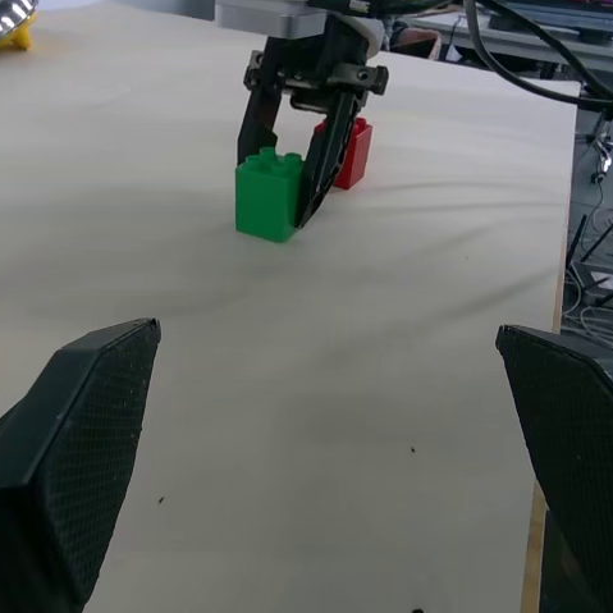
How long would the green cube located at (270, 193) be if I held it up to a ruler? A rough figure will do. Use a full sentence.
At full length, the green cube located at (270, 193) measures close to 5 centimeters.
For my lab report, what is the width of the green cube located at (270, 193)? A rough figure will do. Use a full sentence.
The estimated width of the green cube located at (270, 193) is 3 centimeters.
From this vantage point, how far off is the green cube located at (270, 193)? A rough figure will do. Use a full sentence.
The green cube located at (270, 193) is at a depth of 27 centimeters.
